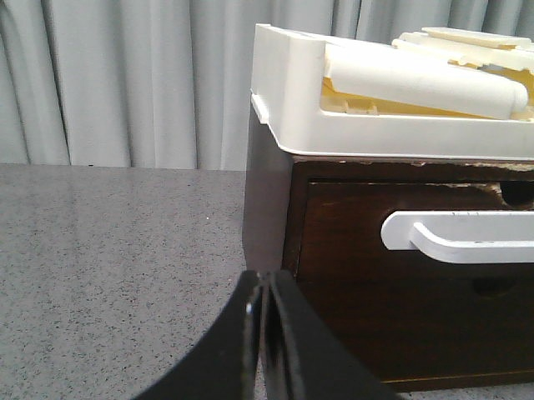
Q: How much should the hand move up or down, in its own frame, to line up with the white tray at (292, 109)?
(A) down 22 millimetres (B) up 22 millimetres
A: B
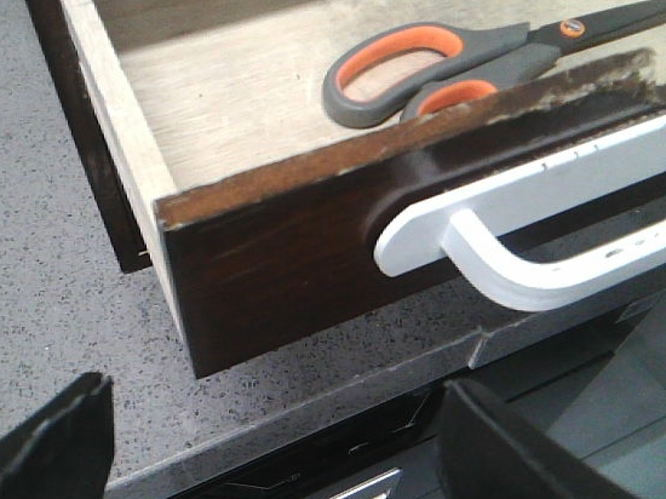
Q: How much should the hand move up or down, in its own frame, to line up with the scissors at (423, 67)?
(A) down 53 millimetres (B) up 53 millimetres
A: B
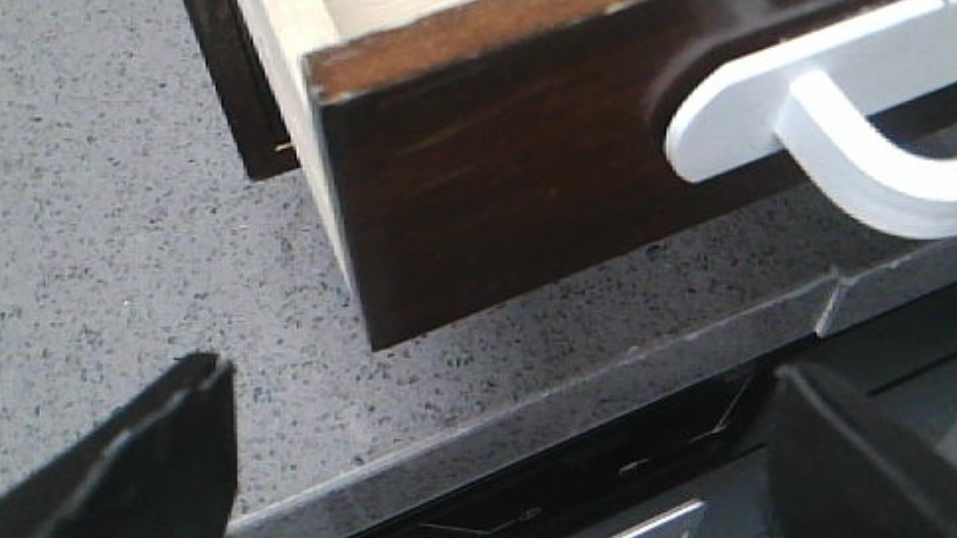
Q: How much should the hand move up or down, in its own frame, to line up with the drawer at (507, 171)?
A: up 14 millimetres
